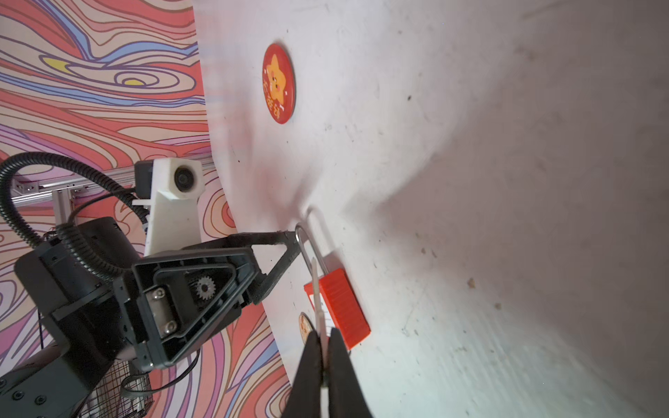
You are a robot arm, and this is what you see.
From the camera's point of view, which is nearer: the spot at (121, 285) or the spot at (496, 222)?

The spot at (496, 222) is in front.

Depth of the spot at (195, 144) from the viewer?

Its depth is about 0.709 m.

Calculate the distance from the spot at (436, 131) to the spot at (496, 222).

About 0.034 m.

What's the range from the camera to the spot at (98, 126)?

It's about 0.541 m away.

